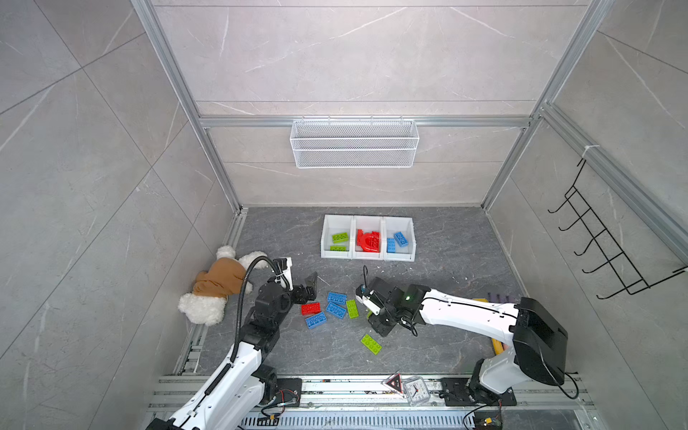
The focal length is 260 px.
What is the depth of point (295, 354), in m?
0.82
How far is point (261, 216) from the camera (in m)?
1.20
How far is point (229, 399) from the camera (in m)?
0.49
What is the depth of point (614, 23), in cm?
71.4
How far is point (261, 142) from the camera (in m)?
1.02
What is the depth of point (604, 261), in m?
0.66
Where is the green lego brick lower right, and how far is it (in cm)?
(338, 238), 108.6 cm
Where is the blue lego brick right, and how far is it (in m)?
(391, 244), 1.073 m
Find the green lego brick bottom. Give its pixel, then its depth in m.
(372, 345), 0.832 m
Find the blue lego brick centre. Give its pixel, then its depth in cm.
(333, 309), 89.9 cm
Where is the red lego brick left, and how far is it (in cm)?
(307, 309), 89.4 cm
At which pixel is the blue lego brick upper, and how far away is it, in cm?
(341, 299), 92.1 cm
